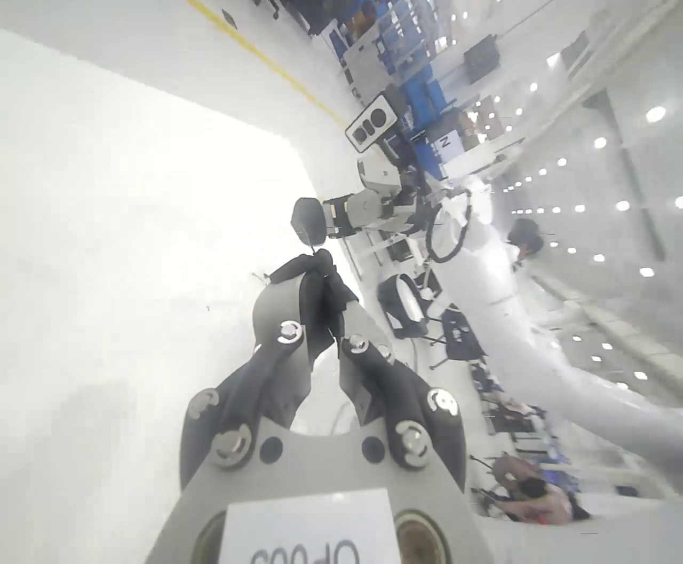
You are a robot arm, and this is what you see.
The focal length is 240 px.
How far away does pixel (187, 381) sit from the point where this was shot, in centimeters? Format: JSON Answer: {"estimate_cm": 30.8}
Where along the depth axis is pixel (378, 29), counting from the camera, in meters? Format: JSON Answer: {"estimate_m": 4.440}
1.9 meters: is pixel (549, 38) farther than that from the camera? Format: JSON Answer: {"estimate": true}
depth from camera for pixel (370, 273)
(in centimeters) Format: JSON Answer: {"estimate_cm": 270.9}
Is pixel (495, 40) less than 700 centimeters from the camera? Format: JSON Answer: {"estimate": true}
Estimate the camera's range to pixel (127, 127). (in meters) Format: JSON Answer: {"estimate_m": 0.352}
